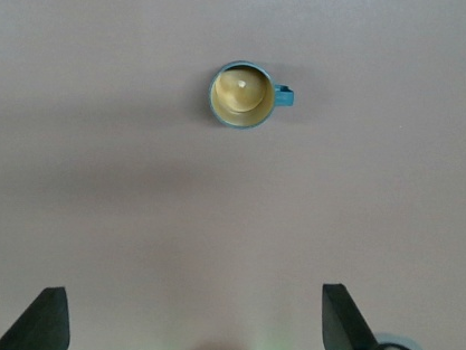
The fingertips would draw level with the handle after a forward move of 432 mm.
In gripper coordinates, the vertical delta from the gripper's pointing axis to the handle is 66 mm up.
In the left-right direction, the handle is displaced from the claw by 96 mm to the right.
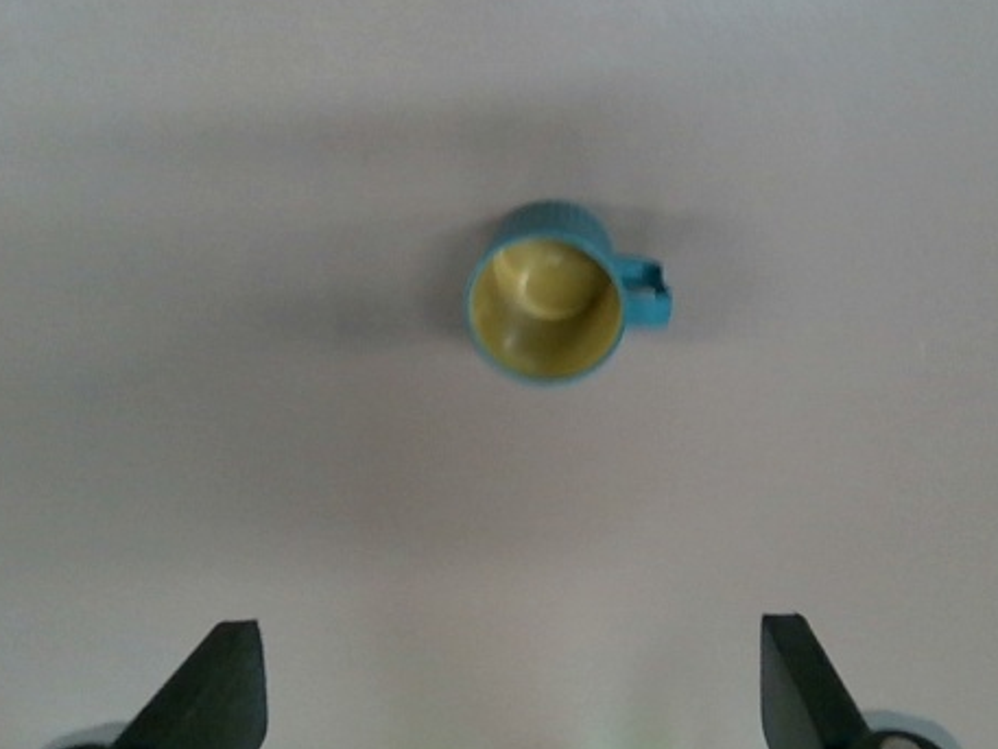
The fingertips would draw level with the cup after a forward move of 364 mm.
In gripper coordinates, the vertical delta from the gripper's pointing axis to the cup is 34 mm up.
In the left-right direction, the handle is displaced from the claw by 58 mm to the right.
